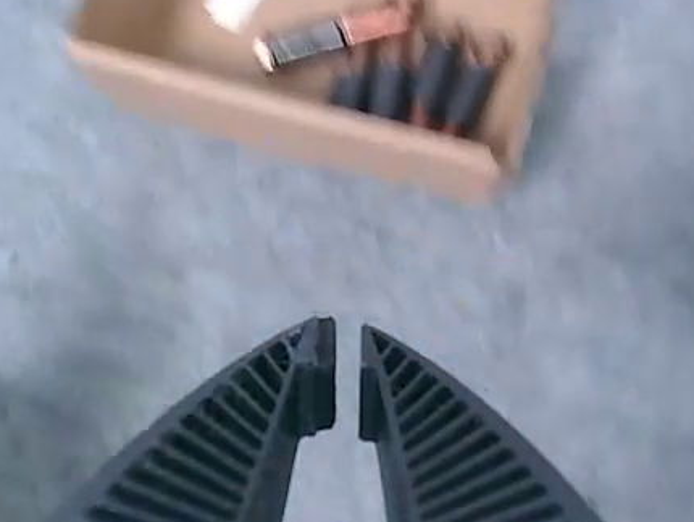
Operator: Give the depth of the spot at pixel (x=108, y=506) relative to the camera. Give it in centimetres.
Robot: around 8.8cm
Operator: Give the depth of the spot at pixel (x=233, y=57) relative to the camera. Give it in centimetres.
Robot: around 36.1cm
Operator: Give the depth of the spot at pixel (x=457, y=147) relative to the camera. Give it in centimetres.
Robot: around 27.2cm
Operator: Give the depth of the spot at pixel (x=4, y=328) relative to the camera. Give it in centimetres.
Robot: around 34.5cm
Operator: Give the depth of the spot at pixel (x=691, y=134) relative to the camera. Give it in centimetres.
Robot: around 33.7cm
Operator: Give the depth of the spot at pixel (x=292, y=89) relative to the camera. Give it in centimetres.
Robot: around 35.6cm
